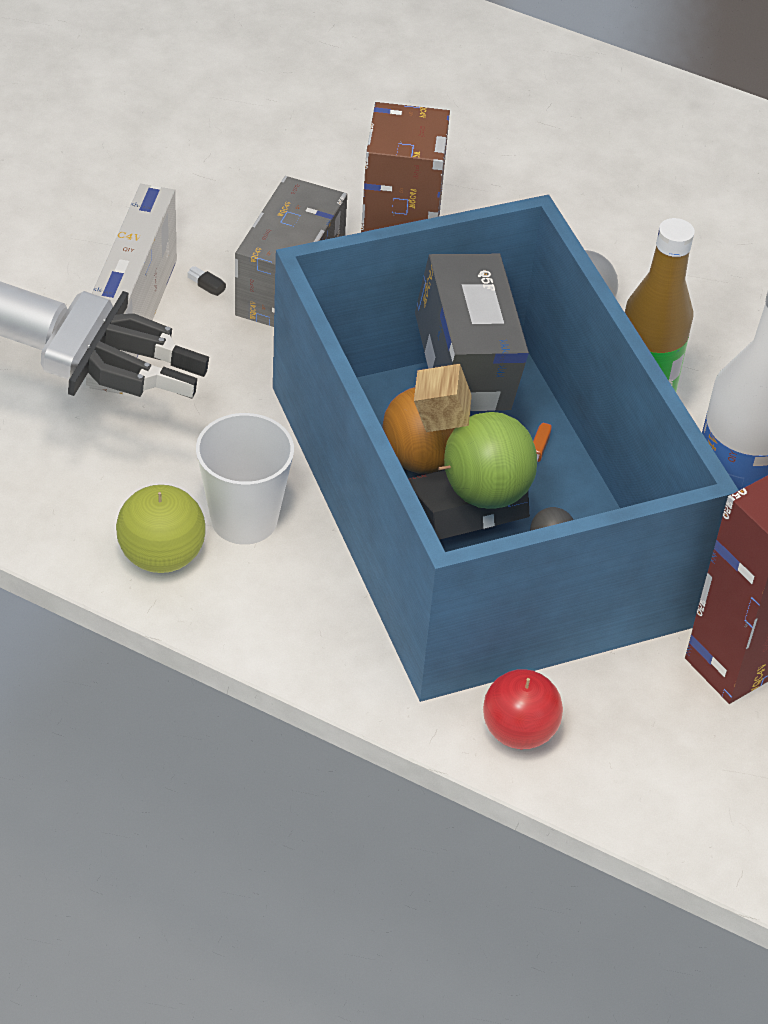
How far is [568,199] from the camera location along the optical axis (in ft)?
7.040

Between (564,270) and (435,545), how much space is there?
373mm

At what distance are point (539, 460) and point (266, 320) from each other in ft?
0.998

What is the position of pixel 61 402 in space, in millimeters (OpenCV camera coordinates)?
(-296, -100, 1913)

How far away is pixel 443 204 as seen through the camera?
2129mm

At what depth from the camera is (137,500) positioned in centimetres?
175.1

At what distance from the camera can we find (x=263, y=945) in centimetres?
224.9

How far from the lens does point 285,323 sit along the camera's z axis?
1.841 meters

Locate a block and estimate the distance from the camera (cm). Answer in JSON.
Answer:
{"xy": [442, 398], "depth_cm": 172.2}

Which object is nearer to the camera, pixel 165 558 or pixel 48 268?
pixel 165 558

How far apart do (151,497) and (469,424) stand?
27.3 cm

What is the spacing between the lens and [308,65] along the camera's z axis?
227.1cm

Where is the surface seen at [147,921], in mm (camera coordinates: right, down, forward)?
(-256, 444, 2260)

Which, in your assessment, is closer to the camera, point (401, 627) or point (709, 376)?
point (401, 627)

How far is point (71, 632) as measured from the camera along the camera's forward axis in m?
2.516

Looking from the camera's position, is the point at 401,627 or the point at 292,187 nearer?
the point at 401,627

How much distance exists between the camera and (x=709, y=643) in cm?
171.2

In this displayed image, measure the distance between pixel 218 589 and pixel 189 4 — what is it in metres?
0.847

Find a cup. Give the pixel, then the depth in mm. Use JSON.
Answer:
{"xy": [244, 460], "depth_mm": 1820}
